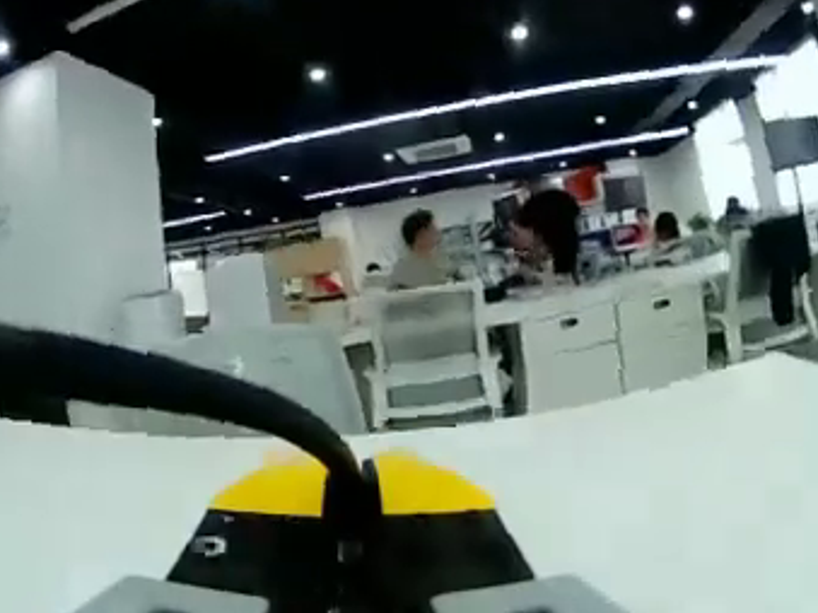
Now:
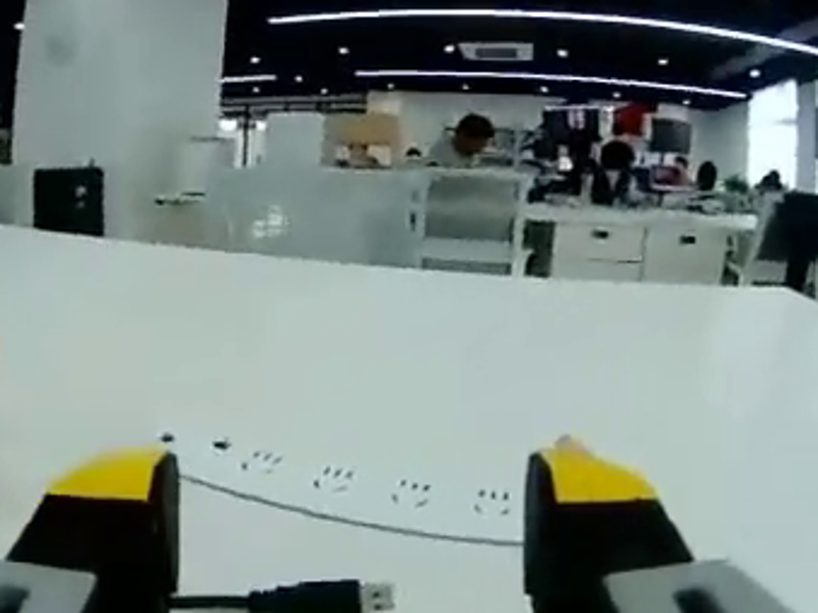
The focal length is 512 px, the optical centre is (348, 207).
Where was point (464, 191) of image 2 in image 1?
[418, 312]
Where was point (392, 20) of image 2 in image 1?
[324, 140]
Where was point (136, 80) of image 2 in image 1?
[74, 244]
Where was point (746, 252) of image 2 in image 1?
[725, 295]
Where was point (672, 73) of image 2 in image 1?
[611, 129]
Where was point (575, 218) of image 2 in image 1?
[540, 311]
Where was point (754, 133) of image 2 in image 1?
[705, 163]
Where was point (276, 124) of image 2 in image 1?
[218, 273]
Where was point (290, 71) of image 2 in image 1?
[237, 205]
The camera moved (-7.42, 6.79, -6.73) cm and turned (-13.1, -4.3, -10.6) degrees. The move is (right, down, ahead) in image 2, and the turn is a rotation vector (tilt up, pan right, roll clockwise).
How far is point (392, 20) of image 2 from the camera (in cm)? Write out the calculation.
Same point in image 1: (324, 140)
Lens distortion: too large to triangulate
Depth ≈ 473.1 cm
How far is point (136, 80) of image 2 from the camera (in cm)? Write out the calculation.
Same point in image 1: (74, 244)
Lens distortion: too large to triangulate
Depth ≈ 259.6 cm
